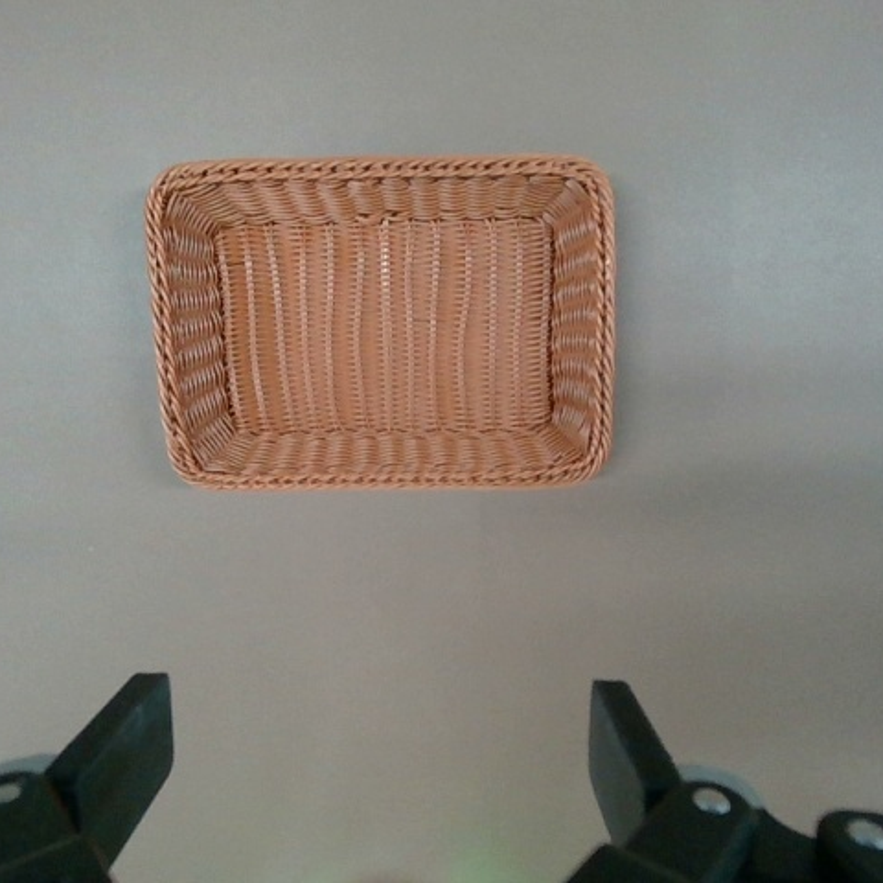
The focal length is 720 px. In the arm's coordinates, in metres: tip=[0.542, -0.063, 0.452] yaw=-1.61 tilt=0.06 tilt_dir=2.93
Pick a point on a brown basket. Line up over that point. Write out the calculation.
Brown basket: pixel (385, 172)
Going straight down, the gripper lands at: (420, 449)
Error right in the image ≈ -0.020 m
Error up in the image ≈ 0.210 m
Image right, in the arm's axes = (cos(yaw), sin(yaw)) = (cos(-1.61), sin(-1.61)) = (-0.039, -0.999)
Image up, in the arm's axes = (-sin(yaw), cos(yaw)) = (0.999, -0.039)
Move = error right × image right + error up × image up = -0.020 × (-0.039, -0.999) + 0.210 × (0.999, -0.039) = (0.211, 0.012) m
New position = tip + move = (0.542, -0.063) + (0.211, 0.012) = (0.753, -0.051) m
Length of the move = √(0.211² + 0.012²) = 0.211 m
Already lined up (within 0.02 m)? 0.211 ≥ 0.02, so no
